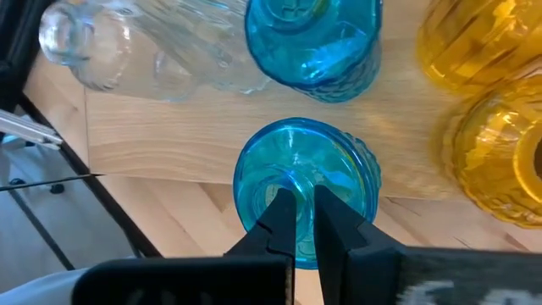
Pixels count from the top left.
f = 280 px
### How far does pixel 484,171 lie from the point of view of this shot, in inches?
Roughly 4.1 in.

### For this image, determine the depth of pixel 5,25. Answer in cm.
Roughly 37.2 cm.

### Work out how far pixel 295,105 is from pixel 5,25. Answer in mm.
Roughly 435 mm.

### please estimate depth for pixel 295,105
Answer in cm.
Roughly 21.6 cm.

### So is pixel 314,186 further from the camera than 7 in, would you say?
No.

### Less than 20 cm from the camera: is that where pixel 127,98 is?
No.

